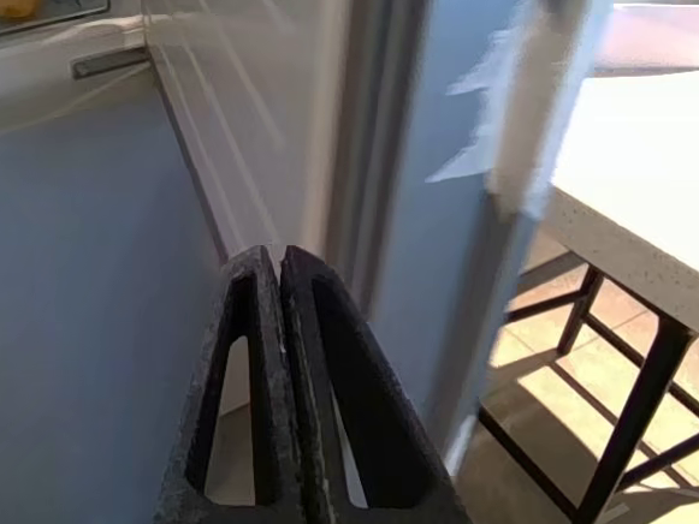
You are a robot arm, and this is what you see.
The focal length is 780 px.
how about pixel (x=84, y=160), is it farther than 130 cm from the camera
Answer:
no
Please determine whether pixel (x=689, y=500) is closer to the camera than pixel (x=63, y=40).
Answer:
no
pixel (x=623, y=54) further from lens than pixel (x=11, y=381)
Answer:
no
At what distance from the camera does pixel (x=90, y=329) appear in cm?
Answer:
The depth of pixel (x=90, y=329) is 94.4 cm.
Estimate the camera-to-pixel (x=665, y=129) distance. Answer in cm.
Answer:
The estimated depth of pixel (x=665, y=129) from the camera is 69.3 cm.
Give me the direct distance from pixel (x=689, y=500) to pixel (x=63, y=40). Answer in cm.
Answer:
The direct distance between pixel (x=689, y=500) and pixel (x=63, y=40) works out to 133.5 cm.
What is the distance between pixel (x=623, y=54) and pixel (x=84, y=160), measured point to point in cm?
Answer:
The actual distance between pixel (x=623, y=54) and pixel (x=84, y=160) is close to 52.8 cm.
